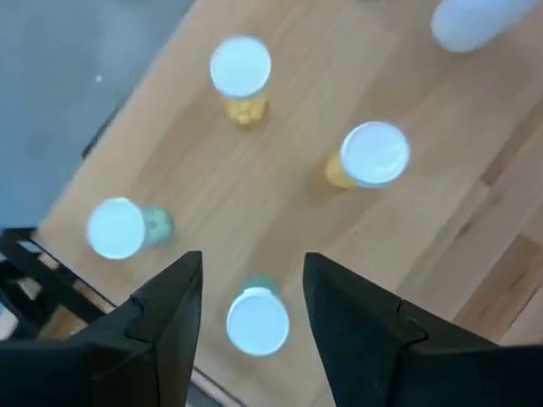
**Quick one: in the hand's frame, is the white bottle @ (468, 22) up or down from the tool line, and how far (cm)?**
8.1 centimetres up

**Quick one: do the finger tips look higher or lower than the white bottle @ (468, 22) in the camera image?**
lower

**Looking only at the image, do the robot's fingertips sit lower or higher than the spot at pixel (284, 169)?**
lower

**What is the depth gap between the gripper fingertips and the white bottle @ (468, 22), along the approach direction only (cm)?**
11.0 centimetres

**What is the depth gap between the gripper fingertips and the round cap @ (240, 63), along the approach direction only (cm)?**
7.3 centimetres

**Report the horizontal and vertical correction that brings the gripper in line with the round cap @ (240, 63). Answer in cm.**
0.4 centimetres left / 5.9 centimetres up

